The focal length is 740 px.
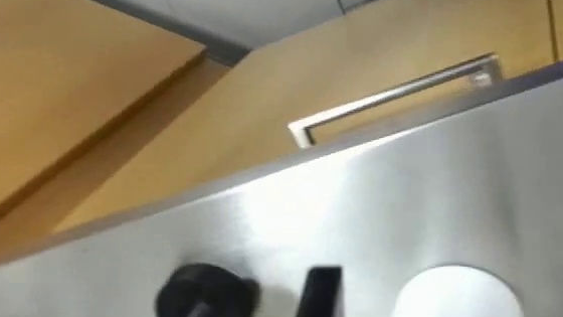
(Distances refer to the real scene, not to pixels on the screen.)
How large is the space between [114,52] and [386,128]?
840 mm

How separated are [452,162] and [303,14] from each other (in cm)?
98.8

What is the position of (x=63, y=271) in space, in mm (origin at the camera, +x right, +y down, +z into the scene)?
(-162, 86, 588)

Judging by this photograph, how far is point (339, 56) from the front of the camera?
910 millimetres

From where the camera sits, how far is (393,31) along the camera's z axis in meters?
0.908

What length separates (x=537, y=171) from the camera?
0.445 meters

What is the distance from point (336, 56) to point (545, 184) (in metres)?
0.500

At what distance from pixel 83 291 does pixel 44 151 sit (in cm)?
36.5

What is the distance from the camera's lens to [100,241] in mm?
566

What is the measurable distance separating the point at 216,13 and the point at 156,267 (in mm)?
968

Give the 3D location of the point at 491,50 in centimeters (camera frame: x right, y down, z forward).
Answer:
(18.7, -9.7, 64.8)

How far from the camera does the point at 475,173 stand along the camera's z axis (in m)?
0.458

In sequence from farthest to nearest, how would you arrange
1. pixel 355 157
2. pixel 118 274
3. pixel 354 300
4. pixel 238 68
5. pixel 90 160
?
pixel 238 68, pixel 90 160, pixel 118 274, pixel 354 300, pixel 355 157

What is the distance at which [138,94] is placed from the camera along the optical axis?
1118mm

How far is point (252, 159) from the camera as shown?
0.665 meters

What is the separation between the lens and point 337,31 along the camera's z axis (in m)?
1.082

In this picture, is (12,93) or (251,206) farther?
(12,93)

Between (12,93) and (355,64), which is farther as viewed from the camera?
(12,93)

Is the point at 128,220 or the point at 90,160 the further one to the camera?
the point at 90,160

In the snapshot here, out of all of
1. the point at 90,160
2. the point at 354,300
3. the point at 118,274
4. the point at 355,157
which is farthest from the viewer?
the point at 90,160

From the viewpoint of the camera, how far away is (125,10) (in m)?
1.520

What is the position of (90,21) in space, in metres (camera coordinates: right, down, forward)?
(-0.310, -0.225, 1.320)

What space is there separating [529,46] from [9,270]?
452 mm
